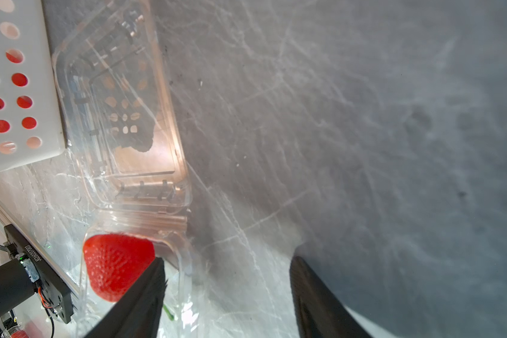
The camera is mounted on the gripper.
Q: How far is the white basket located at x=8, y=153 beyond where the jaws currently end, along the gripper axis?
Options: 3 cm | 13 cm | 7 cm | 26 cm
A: 7 cm
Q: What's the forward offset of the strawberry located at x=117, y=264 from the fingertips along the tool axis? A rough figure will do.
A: 2 cm.
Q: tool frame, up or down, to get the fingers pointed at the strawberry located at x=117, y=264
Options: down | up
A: down
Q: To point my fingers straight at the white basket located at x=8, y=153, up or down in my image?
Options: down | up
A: up
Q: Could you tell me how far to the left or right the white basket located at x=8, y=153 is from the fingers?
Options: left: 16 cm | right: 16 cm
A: left: 16 cm
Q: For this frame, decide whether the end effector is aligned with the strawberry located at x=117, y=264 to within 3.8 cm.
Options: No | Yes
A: No
